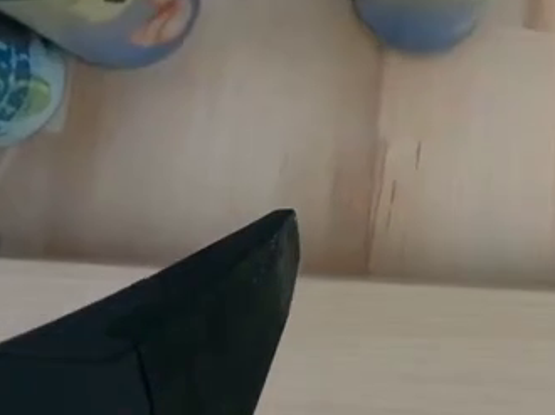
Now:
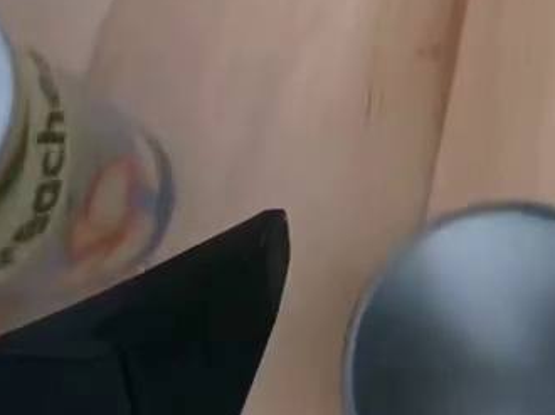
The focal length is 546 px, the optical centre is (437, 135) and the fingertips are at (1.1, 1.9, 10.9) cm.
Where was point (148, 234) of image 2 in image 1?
[187, 19]
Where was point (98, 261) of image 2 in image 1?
[161, 25]
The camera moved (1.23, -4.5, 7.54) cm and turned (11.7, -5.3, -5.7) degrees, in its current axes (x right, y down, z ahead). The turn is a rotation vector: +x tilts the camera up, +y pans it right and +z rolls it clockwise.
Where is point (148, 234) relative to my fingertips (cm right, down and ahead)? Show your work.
In image 1: (187, 19)
Lens distortion: small
With the camera's turn undone = (187, 19) rotated by (-11.7, 5.3, 5.7) degrees = (258, 114)
Shift in y = 114 - 234 = -120 px
Pixels from centre = 114 - 135 = -21 px
Depth = (focal length * move down - pixels from centre * move ahead) / shift = (546 * (-4.5) - (-21) * 7.54) / (-120) = (-2457 - (-158.34)) / (-120) = -2298.66 / (-120) = 19.2 cm
Right of the camera = (x - centre x) * depth / focal length = (148 - 437) * 19.2 / 546 = -10.2 cm
Down from the camera = (y - centre y) * depth / focal length = (234 - 135) * 19.2 / 546 = 3.5 cm
From the fingertips = (right, down, depth) - fingertips = (-10.2, 3.5, 19.2) - (1.1, 1.9, 10.9) = (-11.3, 1.6, 8.3) cm
Between the fingers? no
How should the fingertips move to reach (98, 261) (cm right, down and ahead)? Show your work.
In image 1: (161, 25)
Lens distortion: small
With the camera's turn undone = (161, 25) rotated by (-11.7, 5.3, 5.7) degrees = (233, 117)
Shift in y = 117 - 261 = -144 px
Pixels from centre = 117 - 135 = -18 px
Depth = (focal length * move down - pixels from centre * move ahead) / shift = (546 * (-4.5) - (-18) * 7.54) / (-144) = (-2457 - (-135.72)) / (-144) = -2321.28 / (-144) = 16.1 cm
Right of the camera = (x - centre x) * depth / focal length = (98 - 437) * 16.1 / 546 = -10.0 cm
Down from the camera = (y - centre y) * depth / focal length = (261 - 135) * 16.1 / 546 = 3.7 cm
From the fingertips = (right, down, depth) - fingertips = (-10.0, 3.7, 16.1) - (1.1, 1.9, 10.9) = (-11.1, 1.8, 5.2) cm
Between the fingers? no
